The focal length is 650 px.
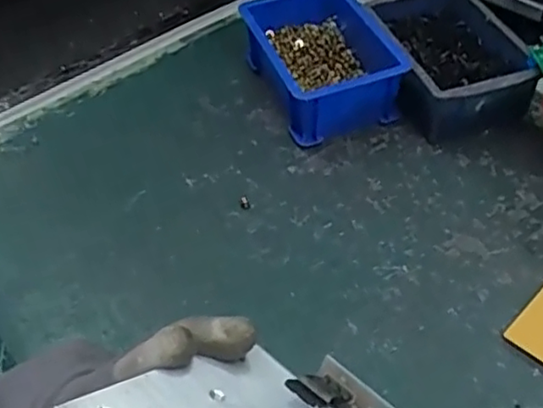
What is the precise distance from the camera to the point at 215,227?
0.48 meters

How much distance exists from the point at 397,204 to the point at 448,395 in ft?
0.50

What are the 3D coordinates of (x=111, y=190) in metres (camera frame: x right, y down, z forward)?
(-0.127, -0.011, 0.516)

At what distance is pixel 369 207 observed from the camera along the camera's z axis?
483mm

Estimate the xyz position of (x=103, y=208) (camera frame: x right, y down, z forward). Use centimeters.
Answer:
(-13.1, 0.3, 50.5)

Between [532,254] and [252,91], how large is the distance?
0.896 ft

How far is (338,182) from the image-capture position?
501 mm

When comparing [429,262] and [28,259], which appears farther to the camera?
[28,259]

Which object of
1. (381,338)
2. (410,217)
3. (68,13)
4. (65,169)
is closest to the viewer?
(381,338)

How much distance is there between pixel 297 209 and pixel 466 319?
14.2cm

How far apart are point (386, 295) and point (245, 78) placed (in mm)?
263

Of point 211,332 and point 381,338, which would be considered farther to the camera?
point 381,338

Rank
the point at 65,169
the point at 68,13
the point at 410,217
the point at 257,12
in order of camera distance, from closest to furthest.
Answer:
the point at 410,217 < the point at 65,169 < the point at 257,12 < the point at 68,13

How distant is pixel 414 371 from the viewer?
1.294 feet

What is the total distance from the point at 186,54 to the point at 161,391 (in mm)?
465

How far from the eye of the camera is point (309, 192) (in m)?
0.50

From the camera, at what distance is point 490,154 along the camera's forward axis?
51.4 centimetres

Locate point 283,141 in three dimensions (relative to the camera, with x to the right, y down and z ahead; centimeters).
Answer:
(1.0, -5.1, 53.8)

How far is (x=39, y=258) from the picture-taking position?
488mm

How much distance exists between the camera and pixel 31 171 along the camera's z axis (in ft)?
1.79

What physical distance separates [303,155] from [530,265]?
0.19 metres

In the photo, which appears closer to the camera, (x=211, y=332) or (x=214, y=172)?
(x=211, y=332)

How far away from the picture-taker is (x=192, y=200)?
0.50 metres
